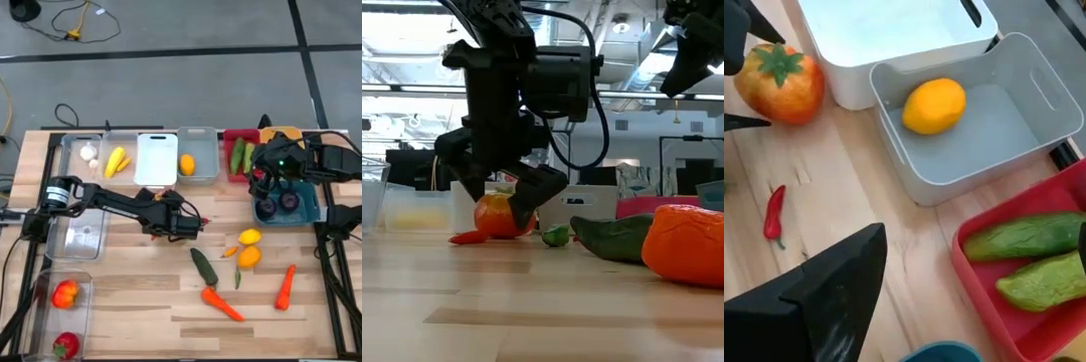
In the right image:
<question>what sideways move puts the gripper in line with the lemon at x=934, y=105?
A) 30 millimeters to the right
B) 30 millimeters to the left</question>
<answer>B</answer>
<question>what sideways move puts the gripper in line with the red chili at x=774, y=213?
A) 177 millimeters to the right
B) 177 millimeters to the left</question>
<answer>B</answer>
<question>what sideways move puts the gripper in line with the grey basket at x=1029, y=120?
A) 86 millimeters to the left
B) 86 millimeters to the right</question>
<answer>B</answer>
<question>Need the vertical delta between the gripper's pointing axis and the lemon at x=934, y=105 in end-effector coordinates.</question>
<answer>12 millimeters up</answer>
<question>How far to go forward till I'm level with the lemon at x=934, y=105?
A) 255 millimeters
B) 71 millimeters
C) 135 millimeters</question>
<answer>A</answer>
